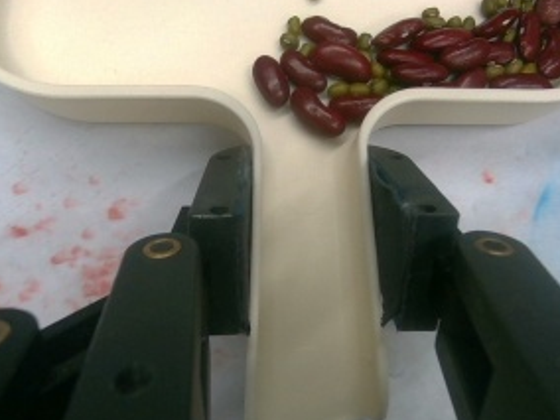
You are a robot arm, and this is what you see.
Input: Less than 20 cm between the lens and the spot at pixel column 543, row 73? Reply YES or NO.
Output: YES
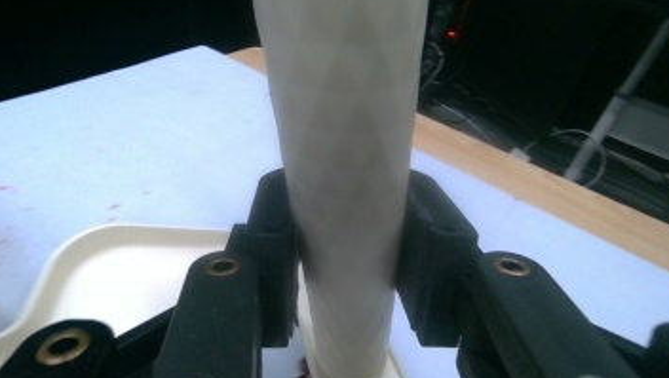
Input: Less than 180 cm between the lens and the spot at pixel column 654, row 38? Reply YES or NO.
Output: YES
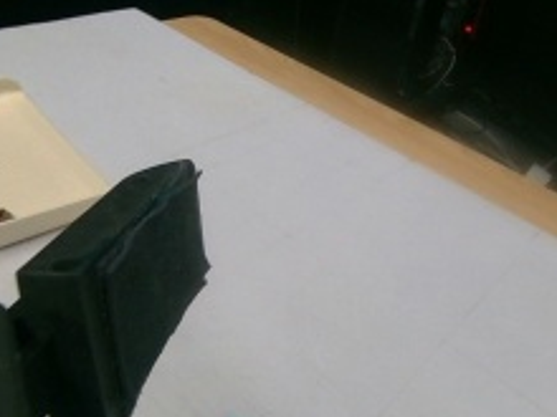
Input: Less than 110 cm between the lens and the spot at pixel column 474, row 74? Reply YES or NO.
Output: NO
